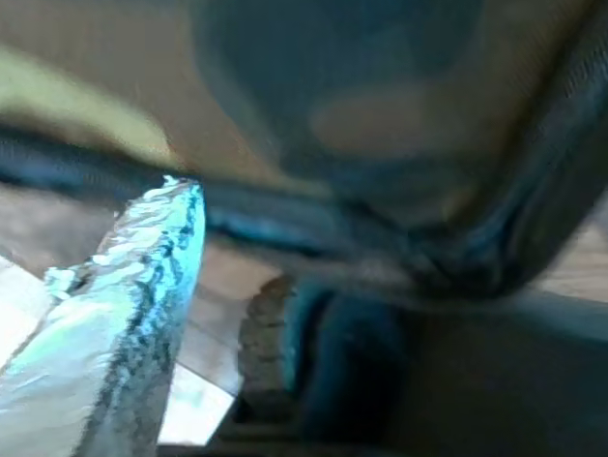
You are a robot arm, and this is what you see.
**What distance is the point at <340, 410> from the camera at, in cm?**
About 42.8 centimeters

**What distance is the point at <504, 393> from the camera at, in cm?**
About 40.4 centimeters

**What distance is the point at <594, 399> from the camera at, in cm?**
About 38.1 centimeters

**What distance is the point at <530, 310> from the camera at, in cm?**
About 45.8 centimeters

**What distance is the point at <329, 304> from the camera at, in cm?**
About 47.1 centimeters

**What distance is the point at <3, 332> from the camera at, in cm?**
About 88.4 centimeters

